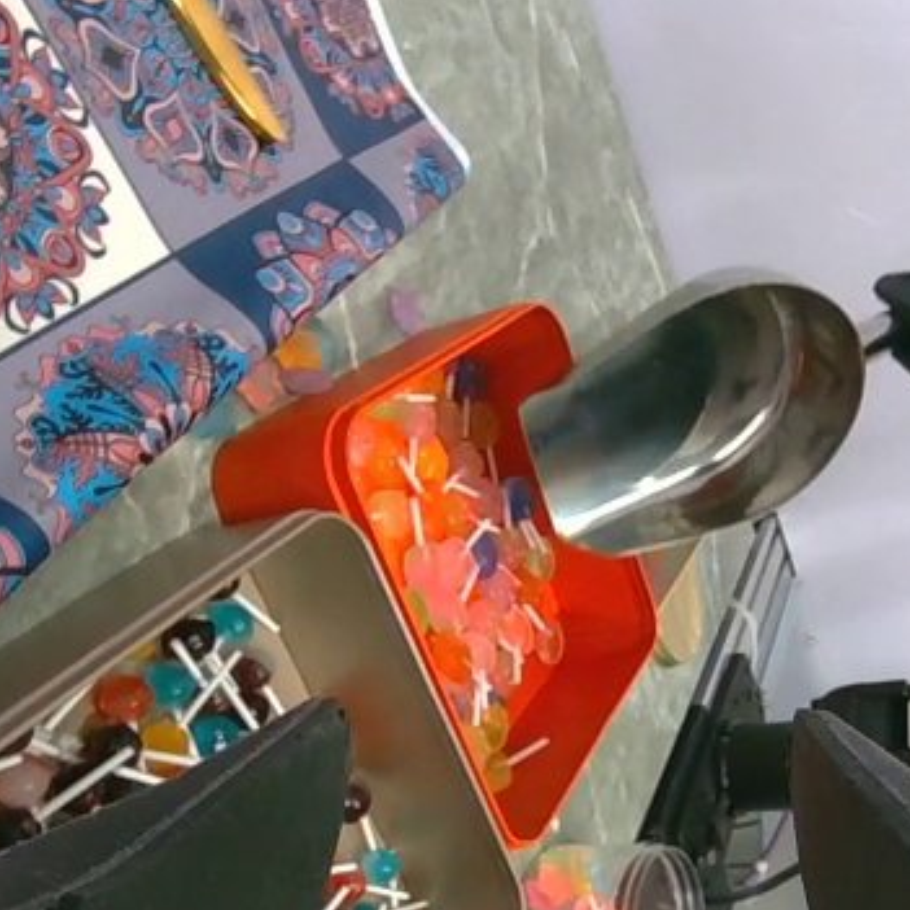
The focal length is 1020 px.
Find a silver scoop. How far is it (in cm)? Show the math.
Pixel: (690, 426)
Opposite edges: (553, 525), (843, 314)
Size in the image = sqrt((843 - 553)^2 + (525 - 314)^2) = 359 px
Real size: about 15.2 cm
Distance from the camera = focal length * real size / size in the image = 1020 * 15.2 / 359 = 43.2 cm
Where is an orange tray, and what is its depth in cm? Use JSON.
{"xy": [281, 465], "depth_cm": 33.6}
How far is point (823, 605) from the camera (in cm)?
98.8
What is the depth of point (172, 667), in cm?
31.3
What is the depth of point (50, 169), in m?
0.303
